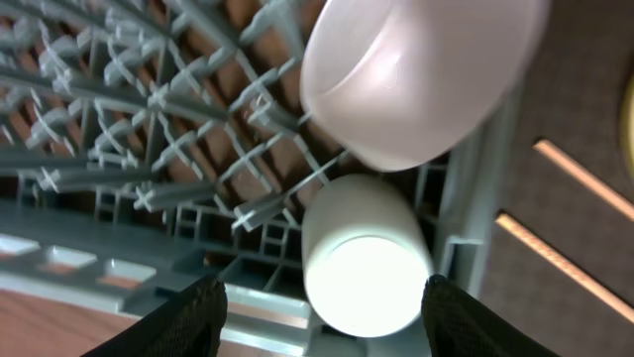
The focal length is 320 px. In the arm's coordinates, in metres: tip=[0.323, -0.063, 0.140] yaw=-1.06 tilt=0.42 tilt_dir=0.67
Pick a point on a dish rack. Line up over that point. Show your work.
Dish rack: at (119, 198)
Where the gripper would land: (325, 246)
Gap right in the picture ≈ -0.168 m
Gap up in the picture ≈ 0.011 m
Picture right, in the arm's axes = (cos(yaw), sin(yaw)) = (cos(-1.06), sin(-1.06)) = (0.489, -0.872)
Picture up, in the arm's axes = (-sin(yaw), cos(yaw)) = (0.872, 0.489)
Move = gap right * picture right + gap up * picture up = -0.168 * (0.489, -0.872) + 0.011 * (0.872, 0.489) = (-0.073, 0.152) m
Goal = tip + move = (0.323, -0.063) + (-0.073, 0.152) = (0.250, 0.089) m
Distance to move = sqrt((-0.073)^2 + 0.152^2) = 0.169 m
Lined up to begin with (within 0.02 m)? 0.169 >= 0.02, so no
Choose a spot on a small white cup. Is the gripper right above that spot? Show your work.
Small white cup: at (364, 268)
Where the gripper would land: (325, 246)
Gap right in the picture ≈ 0.018 m
Gap up in the picture ≈ -0.009 m
Picture right, in the arm's axes = (cos(yaw), sin(yaw)) = (cos(-1.06), sin(-1.06)) = (0.489, -0.872)
Picture up, in the arm's axes = (-sin(yaw), cos(yaw)) = (0.872, 0.489)
Move = gap right * picture right + gap up * picture up = 0.018 * (0.489, -0.872) + (-0.009) * (0.872, 0.489) = (0.001, -0.020) m
Goal = tip + move = (0.323, -0.063) + (0.001, -0.020) = (0.324, -0.083) m
Distance to move = sqrt(0.001^2 + (-0.020)^2) = 0.02002 m
Lined up (within 0.02 m)? 0.02002 >= 0.02, so no
